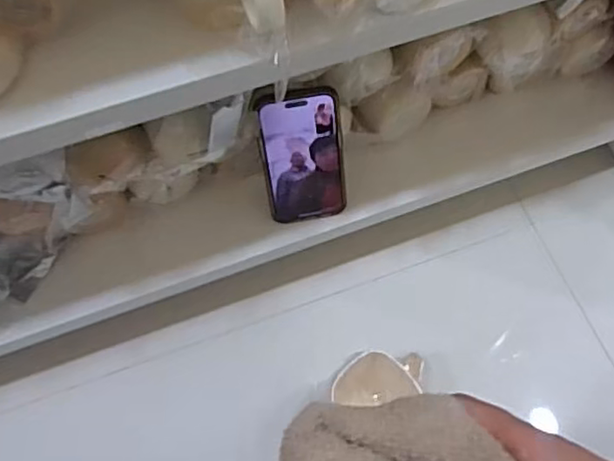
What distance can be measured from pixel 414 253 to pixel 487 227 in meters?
0.092

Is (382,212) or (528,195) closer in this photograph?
(382,212)

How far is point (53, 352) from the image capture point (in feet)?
2.408

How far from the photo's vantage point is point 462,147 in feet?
2.339

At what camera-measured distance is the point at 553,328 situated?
0.735 metres

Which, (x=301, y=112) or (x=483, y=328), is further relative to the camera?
(x=483, y=328)

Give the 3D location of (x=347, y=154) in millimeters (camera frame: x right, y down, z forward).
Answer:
(43, -82, 658)

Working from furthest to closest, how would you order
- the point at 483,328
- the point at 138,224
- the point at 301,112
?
the point at 483,328 > the point at 138,224 > the point at 301,112

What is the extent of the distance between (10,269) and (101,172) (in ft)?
0.483

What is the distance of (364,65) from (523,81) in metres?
0.222

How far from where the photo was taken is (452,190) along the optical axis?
0.687m

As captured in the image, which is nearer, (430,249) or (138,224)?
(138,224)

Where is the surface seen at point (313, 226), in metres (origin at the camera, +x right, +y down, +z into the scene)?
(0.007, -0.008, 0.649)

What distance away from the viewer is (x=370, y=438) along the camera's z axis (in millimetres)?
237

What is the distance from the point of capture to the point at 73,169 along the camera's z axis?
1.717 feet

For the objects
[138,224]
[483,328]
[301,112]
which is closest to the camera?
[301,112]

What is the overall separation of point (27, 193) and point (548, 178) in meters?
0.585

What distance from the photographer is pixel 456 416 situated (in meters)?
0.242

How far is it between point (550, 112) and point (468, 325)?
0.259 m

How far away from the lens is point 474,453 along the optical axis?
237 millimetres

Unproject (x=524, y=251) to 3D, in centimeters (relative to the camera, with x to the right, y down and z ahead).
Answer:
(25.2, 1.9, 75.1)

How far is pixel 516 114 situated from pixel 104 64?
46.9cm

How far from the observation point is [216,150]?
54.8 cm
